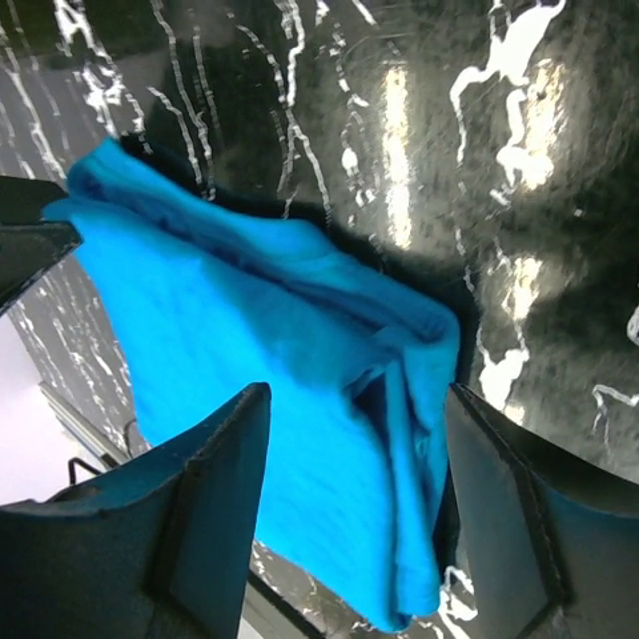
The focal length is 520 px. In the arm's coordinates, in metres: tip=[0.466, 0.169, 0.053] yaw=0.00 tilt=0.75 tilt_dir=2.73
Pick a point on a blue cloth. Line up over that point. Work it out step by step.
Blue cloth: pixel (225, 300)
Where the gripper would land: (404, 354)
Offset right in the picture ≈ -0.071 m
Offset up in the picture ≈ -0.001 m
Picture right, in the arm's axes = (cos(yaw), sin(yaw)) = (cos(0.00), sin(0.00)) = (1.000, 0.000)
Picture up, in the arm's axes = (-sin(yaw), cos(yaw)) = (0.000, 1.000)
Move = offset right · picture right + offset up · picture up = -0.071 · (1.000, 0.000) + (-0.001) · (0.000, 1.000) = (-0.071, -0.001) m
Target = tip + move = (0.466, 0.169) + (-0.071, -0.001) = (0.395, 0.168) m
Distance to move = √((-0.071)² + (-0.001)²) = 0.071 m
Lined up before moving (within 0.02 m)? 0.071 ≥ 0.02, so no
